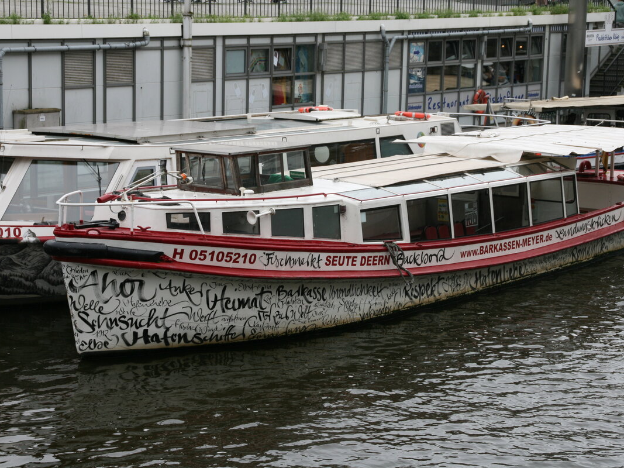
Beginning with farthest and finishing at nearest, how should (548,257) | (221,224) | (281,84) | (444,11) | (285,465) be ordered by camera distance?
(444,11), (281,84), (548,257), (221,224), (285,465)

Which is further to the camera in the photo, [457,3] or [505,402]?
[457,3]

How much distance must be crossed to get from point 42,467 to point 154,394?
216 centimetres

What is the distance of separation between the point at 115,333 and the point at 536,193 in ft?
29.0

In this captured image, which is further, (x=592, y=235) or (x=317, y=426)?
(x=592, y=235)

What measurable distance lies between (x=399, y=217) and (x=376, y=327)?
5.93ft

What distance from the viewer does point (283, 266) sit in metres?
13.6

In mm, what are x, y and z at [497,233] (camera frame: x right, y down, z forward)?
(3324, -16, 16977)

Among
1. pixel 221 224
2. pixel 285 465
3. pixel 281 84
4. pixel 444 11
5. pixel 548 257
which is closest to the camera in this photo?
pixel 285 465

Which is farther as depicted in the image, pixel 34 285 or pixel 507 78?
pixel 507 78

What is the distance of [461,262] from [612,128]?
22.1 ft

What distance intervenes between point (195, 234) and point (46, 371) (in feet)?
9.07

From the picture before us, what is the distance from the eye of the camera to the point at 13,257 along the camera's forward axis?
15.1 metres

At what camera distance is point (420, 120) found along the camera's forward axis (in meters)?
21.1

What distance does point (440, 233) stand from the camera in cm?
1608

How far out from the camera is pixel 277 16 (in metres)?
28.7

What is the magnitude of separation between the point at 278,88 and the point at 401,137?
8.84 metres

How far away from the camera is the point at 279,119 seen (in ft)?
68.1

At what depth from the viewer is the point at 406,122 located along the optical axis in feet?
67.9

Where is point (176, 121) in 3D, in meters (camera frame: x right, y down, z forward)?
(-2.72, -2.27, 19.19)

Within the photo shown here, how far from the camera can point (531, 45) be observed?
37461mm

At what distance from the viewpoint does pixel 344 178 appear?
1603cm

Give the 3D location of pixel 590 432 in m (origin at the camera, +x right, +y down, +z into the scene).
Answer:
(3.38, 2.40, 11.52)
